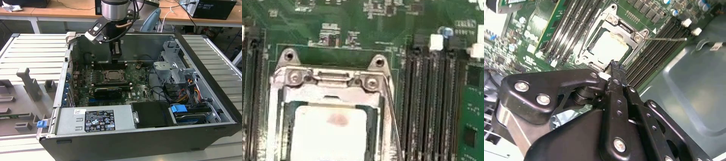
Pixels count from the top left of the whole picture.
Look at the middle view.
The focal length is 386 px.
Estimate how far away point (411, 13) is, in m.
0.24
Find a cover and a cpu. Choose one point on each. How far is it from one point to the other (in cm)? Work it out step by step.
Cover: pixel (324, 76), depth ~ 23.0 cm
Cpu: pixel (326, 136), depth ~ 22.7 cm
Gap in the image plane ~ 3.5 cm
Depth gap = 23.0 - 22.7 = 0.3 cm
Distance = sqrt(gap in the image plane**2 + depth gap**2) = sqrt(3.5**2 + 0.3**2) = 3.5 cm
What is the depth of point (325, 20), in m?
0.24
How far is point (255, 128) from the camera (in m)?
0.23
